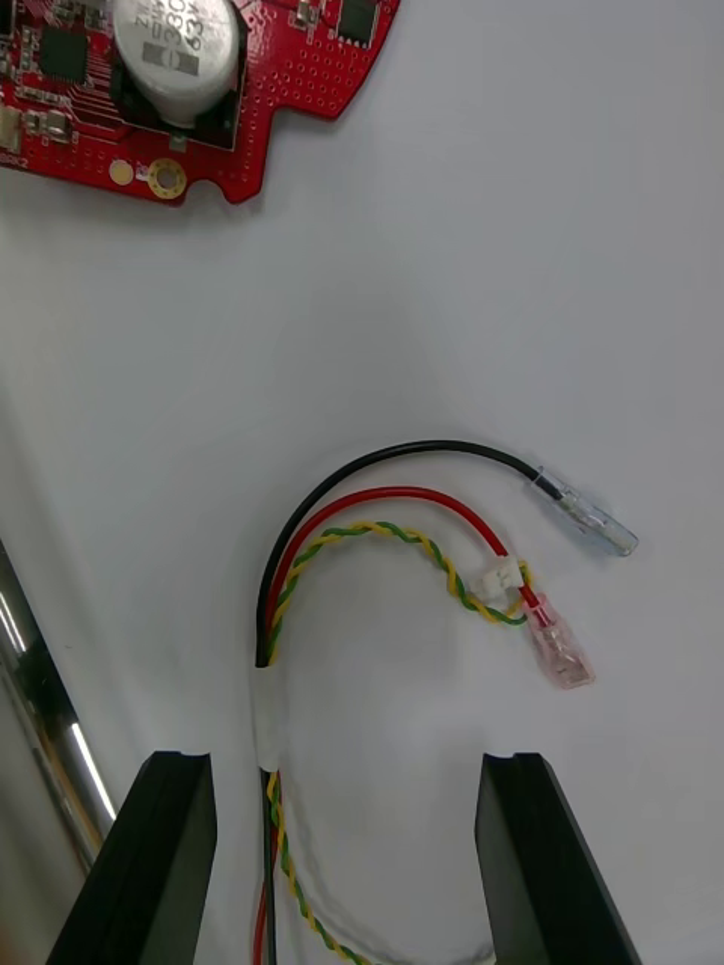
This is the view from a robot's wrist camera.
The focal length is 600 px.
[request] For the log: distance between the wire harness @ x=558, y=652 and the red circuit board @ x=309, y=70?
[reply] 115 mm.
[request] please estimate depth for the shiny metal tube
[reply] 117 mm.
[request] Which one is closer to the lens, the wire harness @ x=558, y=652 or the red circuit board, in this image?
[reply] The red circuit board.
